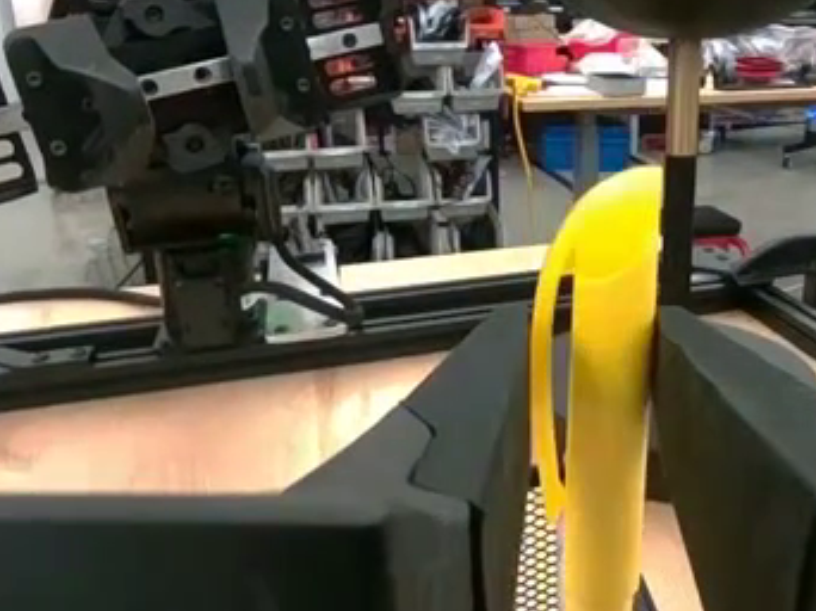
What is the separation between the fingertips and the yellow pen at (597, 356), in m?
0.004

